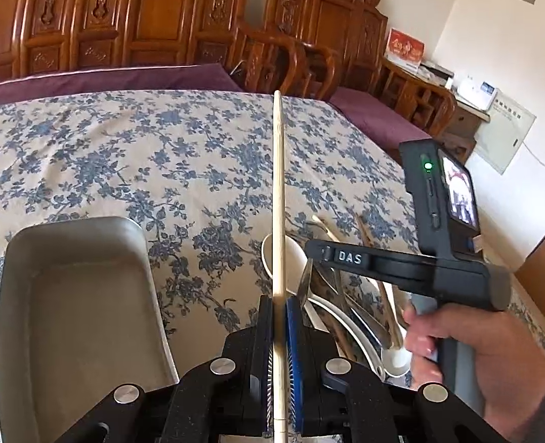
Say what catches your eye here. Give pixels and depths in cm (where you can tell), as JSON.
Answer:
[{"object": "pale wooden chopstick", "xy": [278, 208]}, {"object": "grey metal tray", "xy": [78, 314], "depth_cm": 21.4}]

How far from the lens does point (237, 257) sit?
0.310 meters

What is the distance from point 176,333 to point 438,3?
221.0 centimetres

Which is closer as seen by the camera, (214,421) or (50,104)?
(214,421)

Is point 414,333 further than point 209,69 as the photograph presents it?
No

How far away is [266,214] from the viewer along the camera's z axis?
37.3 cm

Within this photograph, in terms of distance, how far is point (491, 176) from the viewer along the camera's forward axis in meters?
1.501

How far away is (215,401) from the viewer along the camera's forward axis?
0.068 m

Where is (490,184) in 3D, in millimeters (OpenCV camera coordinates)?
(1293, -228, 1514)

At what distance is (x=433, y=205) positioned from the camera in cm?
17.6

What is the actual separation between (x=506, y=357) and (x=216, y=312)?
0.737 ft

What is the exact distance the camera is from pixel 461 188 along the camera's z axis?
190 mm

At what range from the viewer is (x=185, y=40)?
106.8cm

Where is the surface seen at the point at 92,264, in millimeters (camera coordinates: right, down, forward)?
(-165, 38, 250)

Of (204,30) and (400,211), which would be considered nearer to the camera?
(400,211)

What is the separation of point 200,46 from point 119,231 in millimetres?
1146

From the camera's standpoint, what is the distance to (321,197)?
433 millimetres
